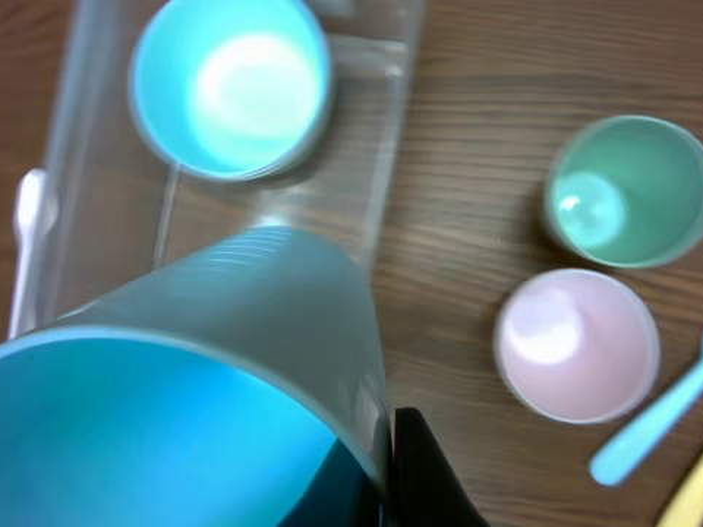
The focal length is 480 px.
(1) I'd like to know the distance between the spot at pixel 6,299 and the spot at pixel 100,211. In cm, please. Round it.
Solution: 13
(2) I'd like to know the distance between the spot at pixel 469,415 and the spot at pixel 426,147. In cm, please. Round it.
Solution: 19
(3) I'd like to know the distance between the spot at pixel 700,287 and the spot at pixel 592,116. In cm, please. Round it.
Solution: 13
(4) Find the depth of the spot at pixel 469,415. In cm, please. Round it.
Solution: 32
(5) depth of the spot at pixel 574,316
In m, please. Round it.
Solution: 0.24
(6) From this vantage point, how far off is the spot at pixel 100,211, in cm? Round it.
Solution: 34
